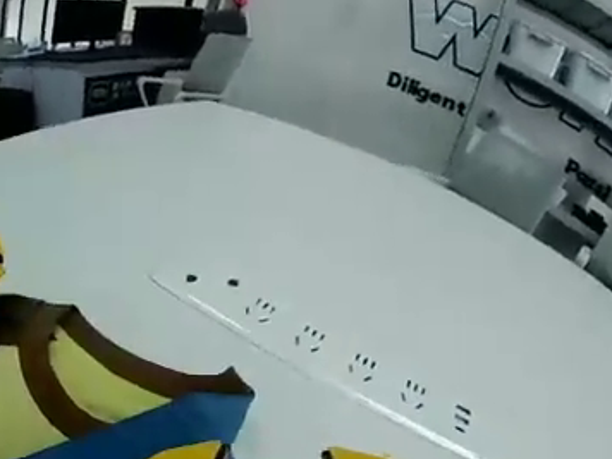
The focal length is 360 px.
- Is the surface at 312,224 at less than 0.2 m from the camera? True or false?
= false
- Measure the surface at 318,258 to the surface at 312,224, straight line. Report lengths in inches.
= 2.7
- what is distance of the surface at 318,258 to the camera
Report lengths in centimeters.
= 34.1
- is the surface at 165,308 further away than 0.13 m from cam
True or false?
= true
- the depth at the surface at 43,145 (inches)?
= 17.3
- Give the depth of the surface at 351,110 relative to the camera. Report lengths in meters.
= 2.360
